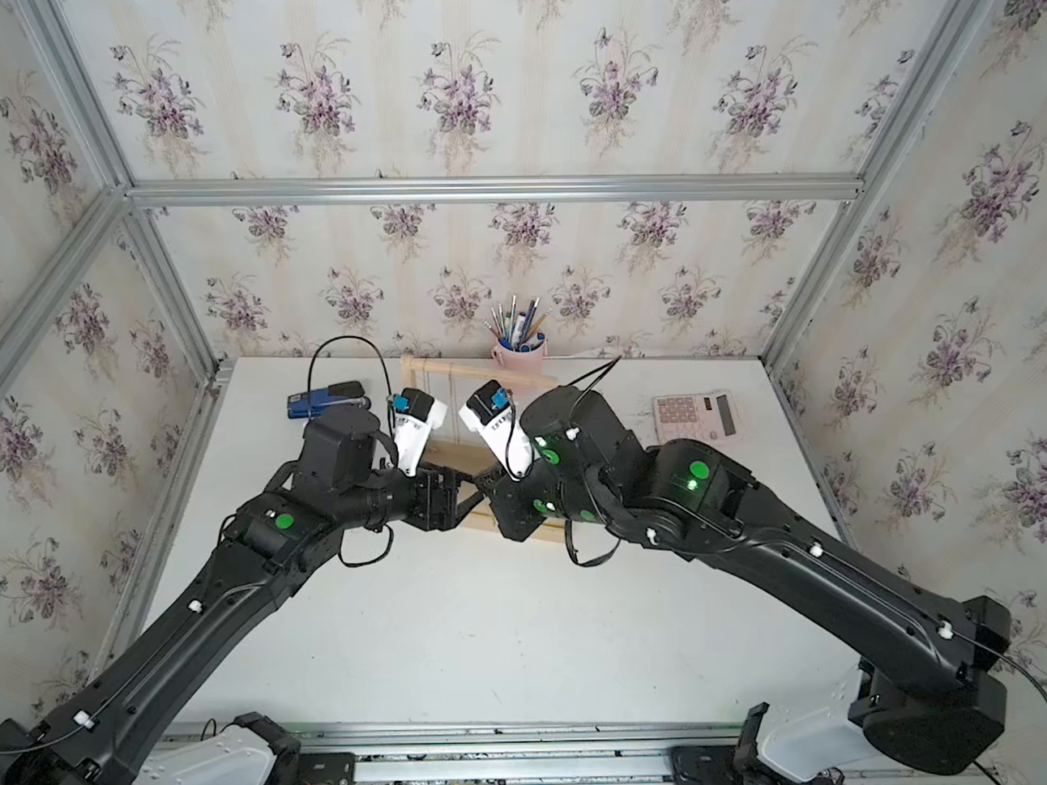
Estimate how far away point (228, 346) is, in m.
1.23
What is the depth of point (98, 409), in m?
0.92
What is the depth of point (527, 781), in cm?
76.3
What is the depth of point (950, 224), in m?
0.84
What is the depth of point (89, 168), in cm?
89.1
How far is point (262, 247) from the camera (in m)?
1.06
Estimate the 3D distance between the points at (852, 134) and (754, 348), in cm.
45.0
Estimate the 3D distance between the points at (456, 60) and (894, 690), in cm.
89.6
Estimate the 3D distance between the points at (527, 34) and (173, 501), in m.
0.94
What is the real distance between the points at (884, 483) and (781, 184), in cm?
51.8
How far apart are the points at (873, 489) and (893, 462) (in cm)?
7.5
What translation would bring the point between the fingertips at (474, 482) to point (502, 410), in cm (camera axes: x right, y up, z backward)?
2.7, 7.9, 10.9
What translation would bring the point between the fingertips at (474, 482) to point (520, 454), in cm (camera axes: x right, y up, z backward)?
4.1, 3.9, 13.0
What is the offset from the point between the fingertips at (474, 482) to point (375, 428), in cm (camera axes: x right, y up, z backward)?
-9.4, 6.2, 9.8
